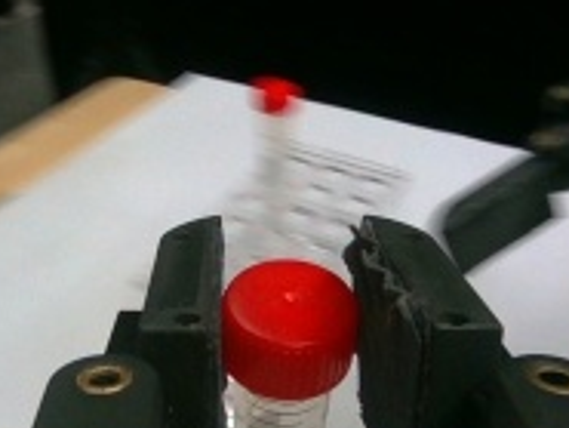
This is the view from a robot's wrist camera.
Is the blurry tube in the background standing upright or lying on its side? It is standing upright.
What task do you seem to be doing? Gripping a capped tube by its lid.
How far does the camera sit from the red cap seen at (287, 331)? About 8.9 cm.
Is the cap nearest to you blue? No, the cap nearest to you is red.
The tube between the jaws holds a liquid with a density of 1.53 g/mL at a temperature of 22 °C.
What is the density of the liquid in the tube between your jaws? 1.53 g/mL
